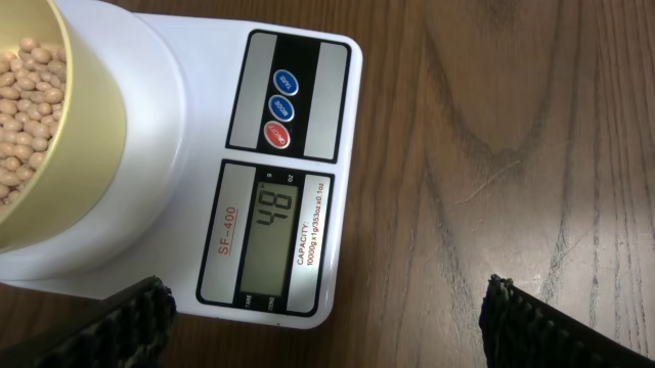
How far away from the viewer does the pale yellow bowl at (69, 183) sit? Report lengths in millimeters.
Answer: About 115 millimeters
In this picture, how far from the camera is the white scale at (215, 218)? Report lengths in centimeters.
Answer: About 15.8 centimeters
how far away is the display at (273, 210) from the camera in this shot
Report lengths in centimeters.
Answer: About 16.0 centimeters
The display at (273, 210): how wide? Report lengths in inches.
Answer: About 0.8 inches
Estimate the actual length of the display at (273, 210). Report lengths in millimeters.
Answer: About 51 millimeters
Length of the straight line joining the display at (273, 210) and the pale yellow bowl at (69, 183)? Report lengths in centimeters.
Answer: About 7.9 centimeters
